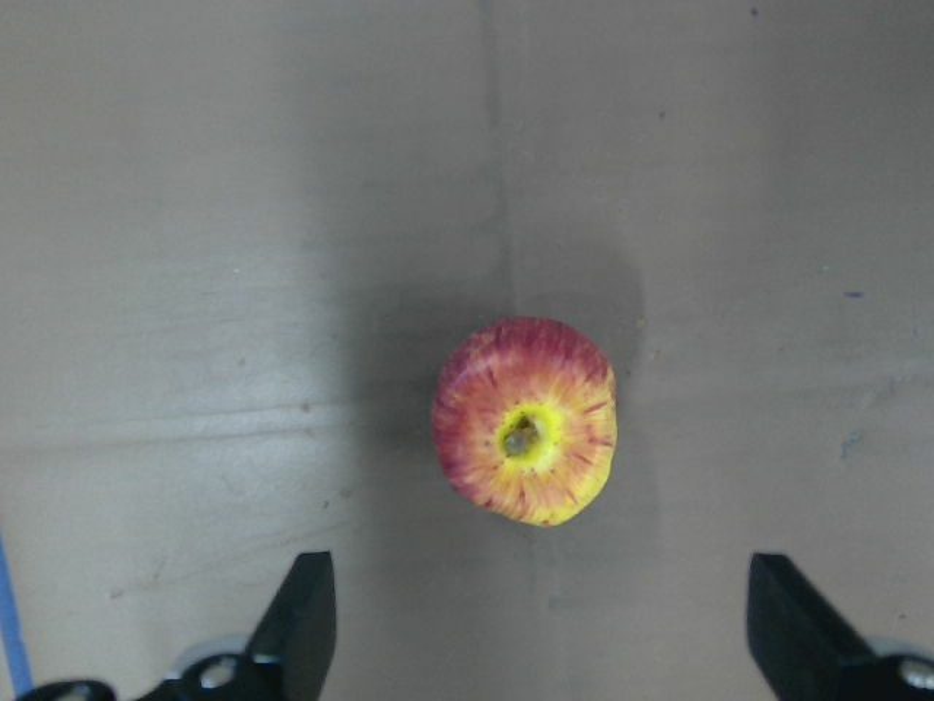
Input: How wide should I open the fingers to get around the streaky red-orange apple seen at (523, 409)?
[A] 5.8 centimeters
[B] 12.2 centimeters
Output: A
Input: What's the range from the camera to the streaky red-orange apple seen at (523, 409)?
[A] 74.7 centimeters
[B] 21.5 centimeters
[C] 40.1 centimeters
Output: B
